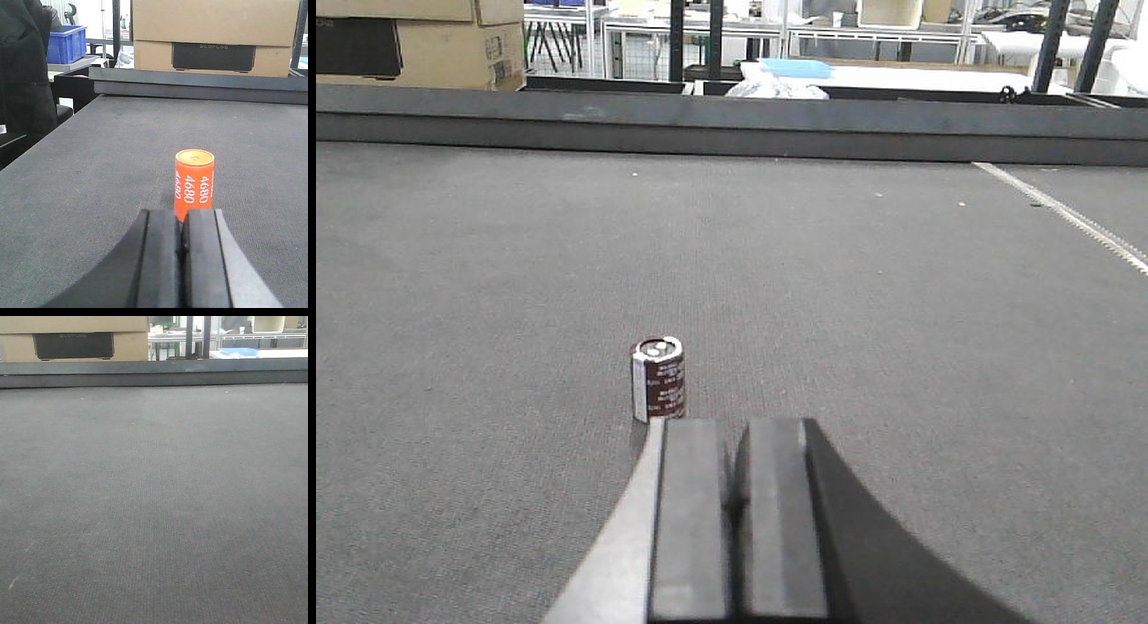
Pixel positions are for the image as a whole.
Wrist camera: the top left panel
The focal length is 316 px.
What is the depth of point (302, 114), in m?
0.84
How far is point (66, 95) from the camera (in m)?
1.32
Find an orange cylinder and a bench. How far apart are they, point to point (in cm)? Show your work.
Orange cylinder: at (195, 183), depth ≈ 34.8 cm
Bench: at (298, 161), depth ≈ 55.8 cm
Gap in the image plane ≈ 19.4 cm
Depth gap = 55.8 - 34.8 = 21.0 cm
Total distance = √(gap in the image plane² + depth gap²) = √(19.4² + 21.0²) = 28.6 cm
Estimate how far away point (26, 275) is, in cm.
29.3
